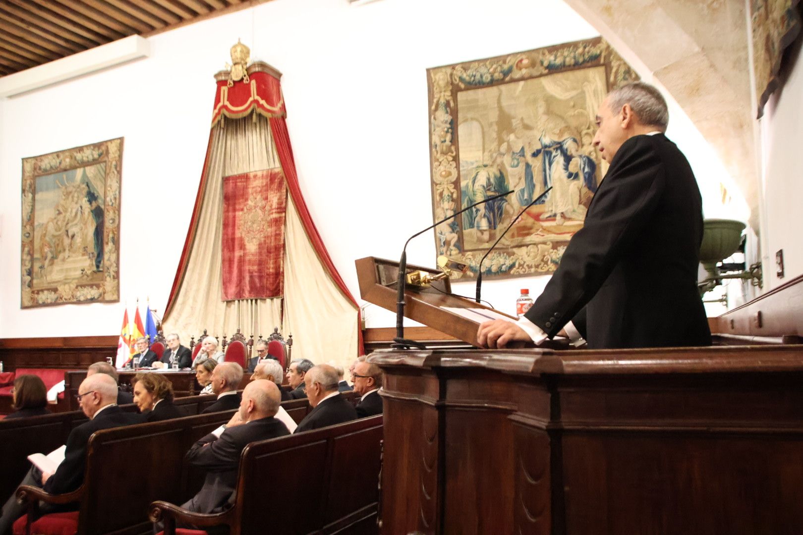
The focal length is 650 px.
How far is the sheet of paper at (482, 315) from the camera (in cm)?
180.2
